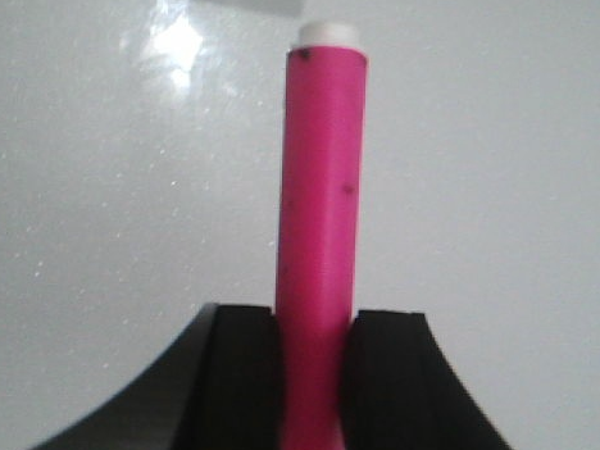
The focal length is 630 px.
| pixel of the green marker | not visible |
| depth margin the point at (199, 231) over the pink marker at (322, 167) | 0.10 m |
| farther of the point at (318, 58) and the point at (525, 242) | the point at (525, 242) |
